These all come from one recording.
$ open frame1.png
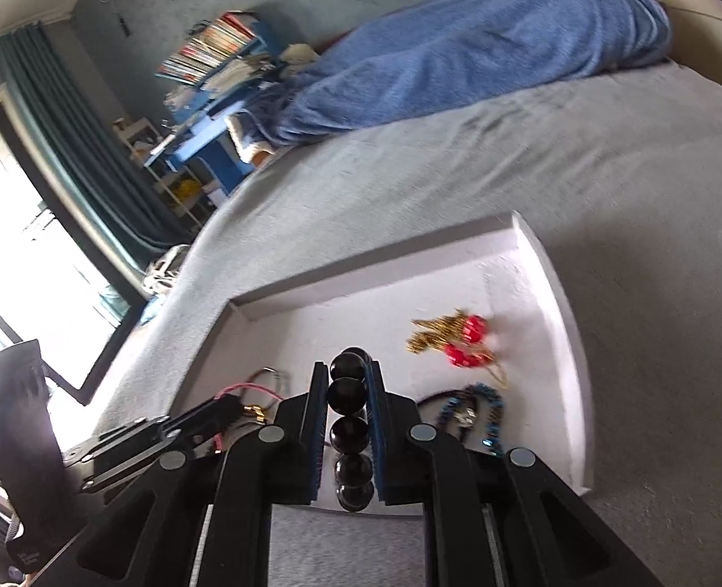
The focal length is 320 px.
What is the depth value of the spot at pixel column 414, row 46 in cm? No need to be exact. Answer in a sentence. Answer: The spot at pixel column 414, row 46 has a depth from the camera of 73 cm.
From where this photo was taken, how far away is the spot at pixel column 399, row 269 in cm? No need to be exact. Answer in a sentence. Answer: The spot at pixel column 399, row 269 has a depth from the camera of 26 cm.
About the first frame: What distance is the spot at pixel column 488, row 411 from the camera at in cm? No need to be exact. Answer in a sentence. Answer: The camera sees the spot at pixel column 488, row 411 at a depth of 15 cm.
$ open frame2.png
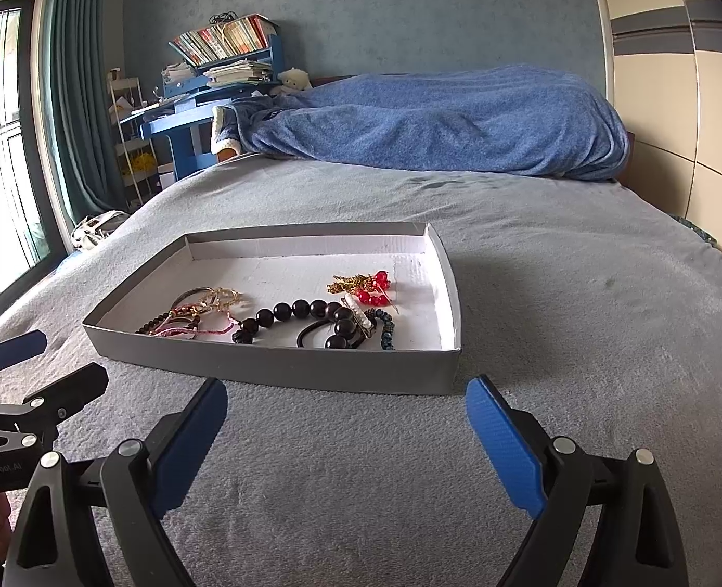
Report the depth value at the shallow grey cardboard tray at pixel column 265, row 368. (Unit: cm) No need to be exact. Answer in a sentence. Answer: The shallow grey cardboard tray at pixel column 265, row 368 sits 18 cm from the camera.
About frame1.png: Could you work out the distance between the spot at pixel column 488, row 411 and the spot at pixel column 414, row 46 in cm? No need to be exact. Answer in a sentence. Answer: The real-world distance between the spot at pixel column 488, row 411 and the spot at pixel column 414, row 46 is approximately 99 cm.
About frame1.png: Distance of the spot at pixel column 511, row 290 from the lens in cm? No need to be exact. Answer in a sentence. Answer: The camera's distance to the spot at pixel column 511, row 290 comes out to 20 cm.
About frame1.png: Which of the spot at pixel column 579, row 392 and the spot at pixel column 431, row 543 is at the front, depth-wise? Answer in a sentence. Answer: Looking at the spot at pixel column 579, row 392 and the spot at pixel column 431, row 543, the camera sits closer to the spot at pixel column 431, row 543.
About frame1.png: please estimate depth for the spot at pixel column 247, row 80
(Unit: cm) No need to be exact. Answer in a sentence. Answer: The estimated depth of the spot at pixel column 247, row 80 from the camera is 98 cm.
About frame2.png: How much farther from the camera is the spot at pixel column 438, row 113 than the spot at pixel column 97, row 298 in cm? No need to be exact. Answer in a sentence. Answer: The spot at pixel column 438, row 113 sits deeper in the scene than the spot at pixel column 97, row 298, by 55 cm.
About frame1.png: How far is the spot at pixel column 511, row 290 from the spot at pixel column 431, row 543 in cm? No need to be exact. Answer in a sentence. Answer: Taking depth into account, the spot at pixel column 511, row 290 and the spot at pixel column 431, row 543 are 19 cm apart.
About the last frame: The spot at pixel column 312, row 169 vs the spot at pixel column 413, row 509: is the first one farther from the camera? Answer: yep
